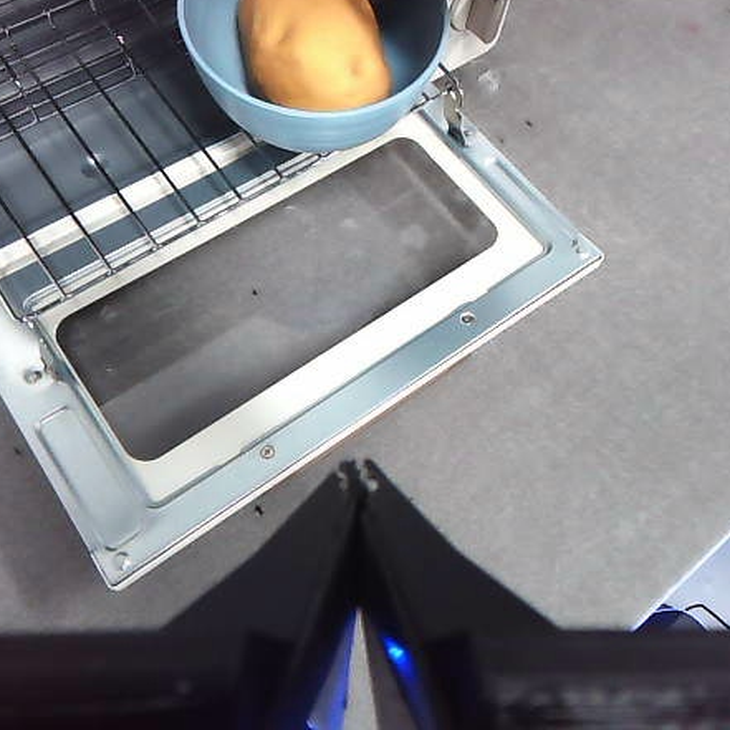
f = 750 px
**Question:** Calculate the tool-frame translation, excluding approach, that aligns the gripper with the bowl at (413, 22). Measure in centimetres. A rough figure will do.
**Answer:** 3 cm right, 8 cm up

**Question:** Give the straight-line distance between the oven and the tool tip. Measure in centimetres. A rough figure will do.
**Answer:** 32 cm

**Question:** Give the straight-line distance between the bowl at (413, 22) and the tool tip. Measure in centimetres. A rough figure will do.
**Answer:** 30 cm

